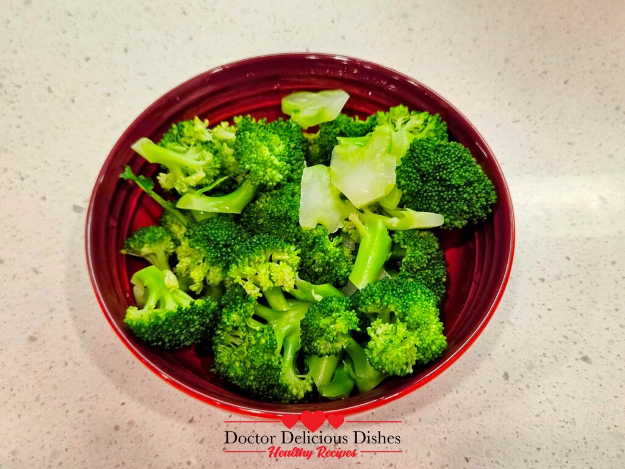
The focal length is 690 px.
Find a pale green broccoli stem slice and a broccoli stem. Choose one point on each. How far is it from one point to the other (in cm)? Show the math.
Pale green broccoli stem slice: at (365, 168), depth ~ 34.2 cm
Broccoli stem: at (220, 201), depth ~ 35.3 cm
Difference in the image plane ~ 7.5 cm
Depth difference = 35.3 - 34.2 = 1.1 cm
Straight-line distance = sqrt(difference in the image plane**2 + depth difference**2) = sqrt(7.5**2 + 1.1**2) = 7.6 cm
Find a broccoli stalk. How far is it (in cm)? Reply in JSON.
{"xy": [167, 311], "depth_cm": 32.9}
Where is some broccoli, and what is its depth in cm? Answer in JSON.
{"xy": [255, 163], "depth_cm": 33.9}
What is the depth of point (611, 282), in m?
0.394
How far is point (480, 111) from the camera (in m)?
0.431
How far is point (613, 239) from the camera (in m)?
0.404
